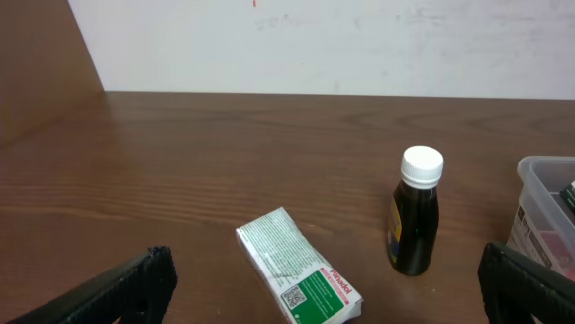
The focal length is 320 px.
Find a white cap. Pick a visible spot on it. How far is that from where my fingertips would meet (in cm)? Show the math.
Where the fingertips would meet: pixel (316, 260), depth ≈ 9.5 cm
White cap: pixel (423, 160), depth ≈ 23.0 cm
Forward = object depth − fingertip depth = 23.0 − 9.5 = 13.5 cm
Right of the fingertips ≈ 7.5 cm
Down from the fingertips ≈ -2.4 cm
Straight-line distance = √(forward² + right² + down²) = √(13.5² + 7.5² + (-2.4)²) = 15.6 cm
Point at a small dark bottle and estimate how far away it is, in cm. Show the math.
Position in the image: (414, 213)
Edge pixels: (391, 207), (438, 213)
Apparent span = √((438 − 391)² + (213 − 207)²) = 47 px
Real span ≈ 3.6 cm
Distance = focal length × real span ÷ apparent span = 320 × 3.6 ÷ 47 = 24.5 cm
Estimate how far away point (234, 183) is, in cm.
39.3
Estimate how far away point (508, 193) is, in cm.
36.1
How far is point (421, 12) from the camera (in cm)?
51.2
